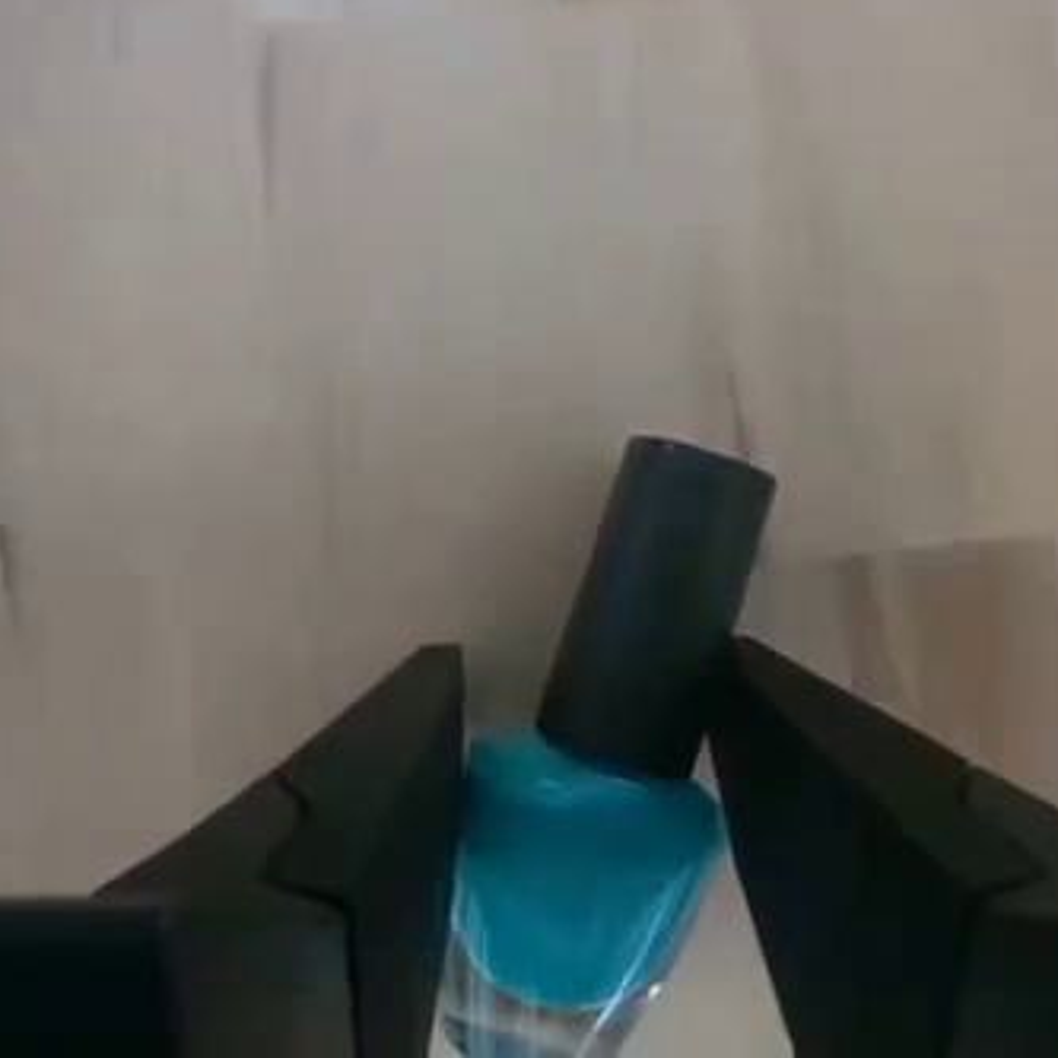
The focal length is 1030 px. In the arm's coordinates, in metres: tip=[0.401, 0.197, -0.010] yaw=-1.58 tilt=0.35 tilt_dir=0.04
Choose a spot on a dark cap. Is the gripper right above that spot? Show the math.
Dark cap: pixel (646, 633)
Going straight down, the gripper lands at: (597, 675)
Gap right in the image ≈ 0.004 m
Gap up in the image ≈ 0.006 m
Image right, in the arm's axes = (cos(yaw), sin(yaw)) = (cos(-1.58), sin(-1.58)) = (-0.009, -1.000)
Image up, in the arm's axes = (-sin(yaw), cos(yaw)) = (1.000, -0.009)
Move = gap right · image right + gap up · image up = 0.004 · (-0.009, -1.000) + 0.006 · (1.000, -0.009) = (0.006, -0.004) m
New position = tip + move = (0.401, 0.197) + (0.006, -0.004) = (0.407, 0.193) m
Distance to move = √(0.006² + (-0.004)²) = 0.007 m
Lined up (within 0.02 m)? 0.007 < 0.02, so yes
